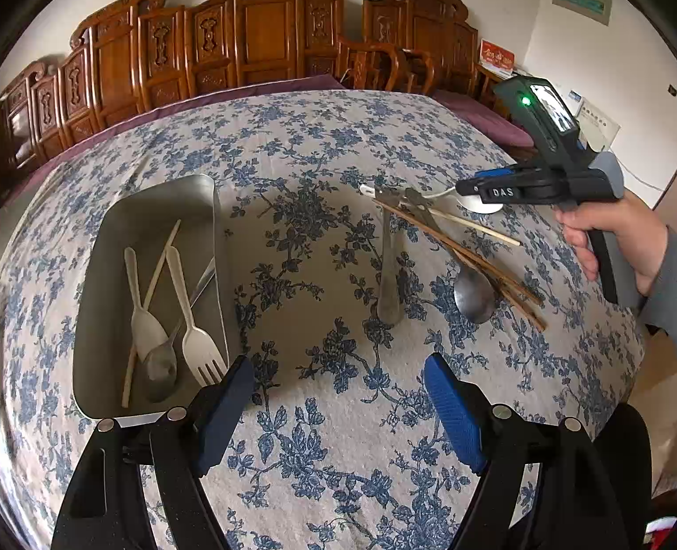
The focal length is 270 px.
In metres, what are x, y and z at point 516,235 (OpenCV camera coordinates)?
(0.228, -0.053, 0.294)

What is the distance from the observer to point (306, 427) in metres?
0.157

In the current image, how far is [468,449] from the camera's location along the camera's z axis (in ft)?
0.210

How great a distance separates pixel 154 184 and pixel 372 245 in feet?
1.006

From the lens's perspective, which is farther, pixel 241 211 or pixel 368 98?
pixel 368 98

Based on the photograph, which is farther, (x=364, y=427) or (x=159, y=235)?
(x=159, y=235)

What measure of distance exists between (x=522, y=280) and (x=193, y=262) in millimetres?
337

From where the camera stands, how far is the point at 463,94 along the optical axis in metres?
1.189

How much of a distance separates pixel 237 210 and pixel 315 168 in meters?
0.116

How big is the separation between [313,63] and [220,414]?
133.1 centimetres

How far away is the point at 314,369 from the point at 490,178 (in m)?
0.219

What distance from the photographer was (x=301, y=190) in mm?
296

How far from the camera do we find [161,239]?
23.6 centimetres

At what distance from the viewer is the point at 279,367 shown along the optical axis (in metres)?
0.181

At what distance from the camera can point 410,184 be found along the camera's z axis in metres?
0.326

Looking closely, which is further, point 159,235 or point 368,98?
point 368,98

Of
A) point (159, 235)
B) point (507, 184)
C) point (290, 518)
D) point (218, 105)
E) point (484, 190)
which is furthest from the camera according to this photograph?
point (218, 105)

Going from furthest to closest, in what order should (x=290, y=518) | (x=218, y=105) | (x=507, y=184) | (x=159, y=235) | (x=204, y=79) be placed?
(x=204, y=79), (x=218, y=105), (x=159, y=235), (x=507, y=184), (x=290, y=518)

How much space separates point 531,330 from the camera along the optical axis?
0.213 metres

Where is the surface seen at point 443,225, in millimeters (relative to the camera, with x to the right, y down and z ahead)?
(116, -56, 285)

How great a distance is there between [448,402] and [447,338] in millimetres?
128

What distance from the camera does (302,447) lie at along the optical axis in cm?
14.8

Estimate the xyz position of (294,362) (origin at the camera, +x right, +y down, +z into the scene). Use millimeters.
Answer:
(-31, 62, 184)
